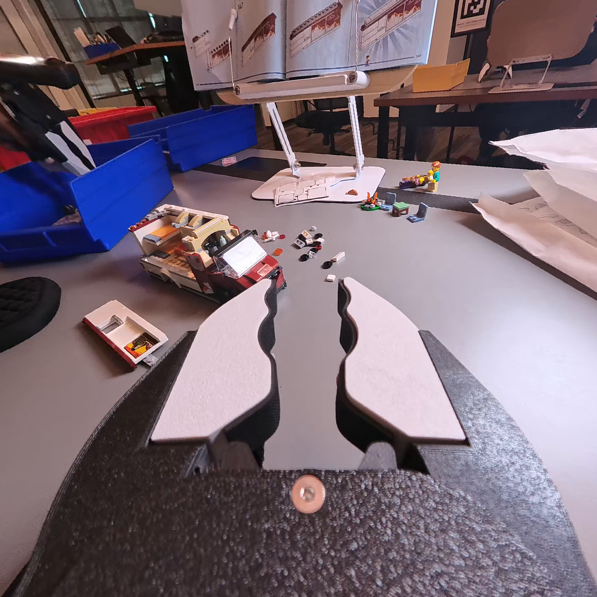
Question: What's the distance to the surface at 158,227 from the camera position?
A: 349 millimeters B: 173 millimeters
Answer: A: 349 millimeters

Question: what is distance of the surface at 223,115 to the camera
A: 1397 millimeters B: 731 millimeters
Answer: B: 731 millimeters

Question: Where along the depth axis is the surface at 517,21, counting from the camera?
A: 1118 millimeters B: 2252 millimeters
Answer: A: 1118 millimeters

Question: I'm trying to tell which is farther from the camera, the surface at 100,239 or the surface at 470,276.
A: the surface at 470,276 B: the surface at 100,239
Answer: B: the surface at 100,239

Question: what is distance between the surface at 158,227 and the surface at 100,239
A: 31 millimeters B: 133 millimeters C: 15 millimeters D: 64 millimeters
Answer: B: 133 millimeters

